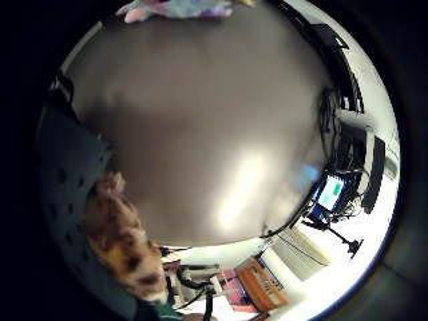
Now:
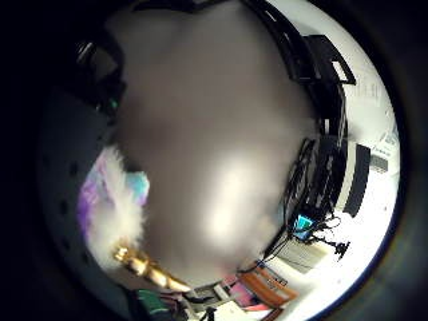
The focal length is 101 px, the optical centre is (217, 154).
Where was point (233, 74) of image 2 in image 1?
[265, 14]
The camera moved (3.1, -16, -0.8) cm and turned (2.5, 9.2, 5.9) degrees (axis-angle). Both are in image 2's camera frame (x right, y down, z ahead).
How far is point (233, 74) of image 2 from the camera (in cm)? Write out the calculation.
Same point in image 1: (265, 14)
Lens distortion: too large to triangulate
Estimated depth: about 6.9 cm
